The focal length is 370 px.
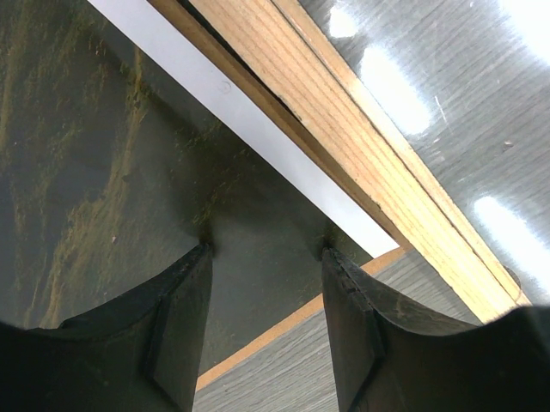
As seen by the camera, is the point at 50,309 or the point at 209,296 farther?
the point at 50,309

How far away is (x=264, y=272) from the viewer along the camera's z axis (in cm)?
15.7

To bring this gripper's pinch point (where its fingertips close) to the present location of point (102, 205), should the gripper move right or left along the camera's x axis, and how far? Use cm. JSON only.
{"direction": "left", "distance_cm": 6.1}

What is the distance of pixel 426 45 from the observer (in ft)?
0.37

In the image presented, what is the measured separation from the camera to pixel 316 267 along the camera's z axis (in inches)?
6.12

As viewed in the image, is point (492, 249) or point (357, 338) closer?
point (357, 338)

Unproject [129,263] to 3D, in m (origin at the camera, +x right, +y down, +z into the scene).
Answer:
(-0.061, 0.024, 0.154)

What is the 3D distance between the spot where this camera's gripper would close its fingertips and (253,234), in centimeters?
1.0

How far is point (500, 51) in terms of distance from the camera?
4.50 inches

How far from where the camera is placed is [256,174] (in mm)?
131

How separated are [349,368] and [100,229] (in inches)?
4.15

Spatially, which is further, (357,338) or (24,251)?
(24,251)

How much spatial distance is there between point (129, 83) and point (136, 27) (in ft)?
0.06

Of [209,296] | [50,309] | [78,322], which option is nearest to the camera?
[78,322]

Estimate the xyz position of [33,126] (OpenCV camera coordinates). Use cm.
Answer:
(-8.1, -2.6, 12.2)

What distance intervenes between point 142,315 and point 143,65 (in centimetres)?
7.5

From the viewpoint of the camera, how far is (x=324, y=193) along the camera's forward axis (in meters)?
0.14

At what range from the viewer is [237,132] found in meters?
0.12

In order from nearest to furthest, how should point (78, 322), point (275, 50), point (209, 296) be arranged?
point (78, 322) → point (275, 50) → point (209, 296)

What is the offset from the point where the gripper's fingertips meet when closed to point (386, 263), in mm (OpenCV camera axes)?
(51, 6, 7)

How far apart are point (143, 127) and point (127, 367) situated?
3.25 inches

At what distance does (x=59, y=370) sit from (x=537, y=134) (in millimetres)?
151

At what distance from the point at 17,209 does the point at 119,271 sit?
45 mm

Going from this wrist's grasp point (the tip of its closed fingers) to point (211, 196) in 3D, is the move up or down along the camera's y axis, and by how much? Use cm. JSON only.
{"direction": "up", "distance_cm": 2.2}

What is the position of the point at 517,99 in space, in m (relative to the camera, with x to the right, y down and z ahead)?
(0.080, -0.035, 0.122)

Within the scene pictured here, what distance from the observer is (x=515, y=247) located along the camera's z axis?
15.5 cm

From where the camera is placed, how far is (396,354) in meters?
0.06
